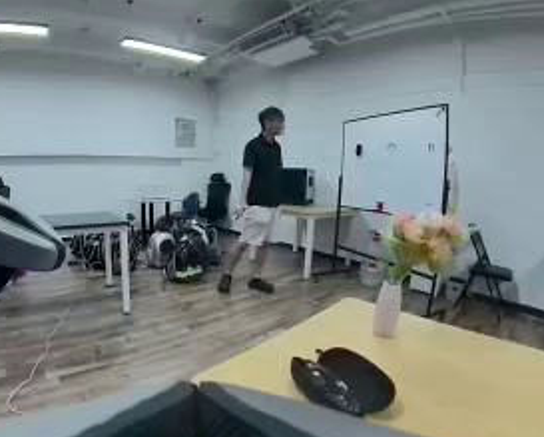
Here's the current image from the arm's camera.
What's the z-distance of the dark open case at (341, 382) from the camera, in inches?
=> I'd say 19.1 inches.
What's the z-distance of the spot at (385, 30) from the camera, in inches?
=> I'd say 129.2 inches.
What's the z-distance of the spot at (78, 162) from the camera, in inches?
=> I'd say 164.8 inches.
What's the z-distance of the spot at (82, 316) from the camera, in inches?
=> I'd say 79.5 inches.
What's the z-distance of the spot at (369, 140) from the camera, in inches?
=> I'd say 120.5 inches.
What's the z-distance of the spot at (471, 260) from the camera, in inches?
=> I'd say 123.2 inches.
